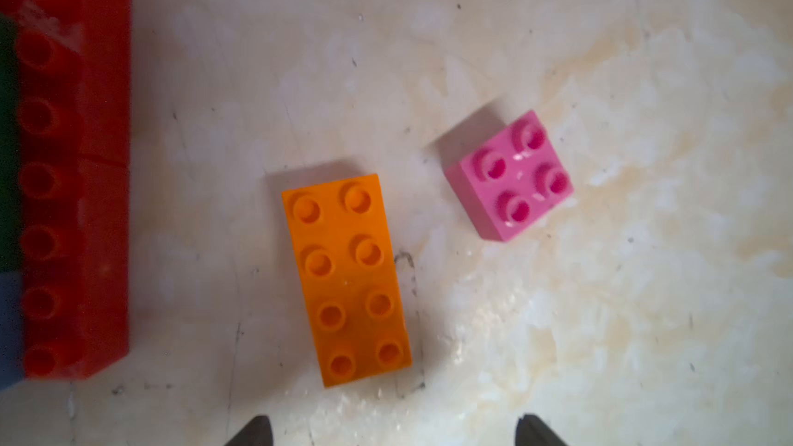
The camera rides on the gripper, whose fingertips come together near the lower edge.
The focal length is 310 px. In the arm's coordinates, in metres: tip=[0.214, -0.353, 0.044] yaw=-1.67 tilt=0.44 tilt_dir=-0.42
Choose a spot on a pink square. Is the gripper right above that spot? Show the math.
Pink square: at (511, 176)
Where the gripper would land: (380, 384)
Gap right in the picture: about 0.043 m
Gap up in the picture: about 0.076 m
Picture right, in the arm's axes = (cos(yaw), sin(yaw)) = (cos(-1.67), sin(-1.67)) = (-0.099, -0.995)
Picture up, in the arm's axes = (-sin(yaw), cos(yaw)) = (0.995, -0.099)
Move = gap right * picture right + gap up * picture up = 0.043 * (-0.099, -0.995) + 0.076 * (0.995, -0.099) = (0.071, -0.050) m
New position = tip + move = (0.214, -0.353) + (0.071, -0.050) = (0.285, -0.403) m
Length of the move = sqrt(0.071^2 + (-0.050)^2) = 0.087 m
Lined up (within 0.02 m)? 0.087 >= 0.02, so no
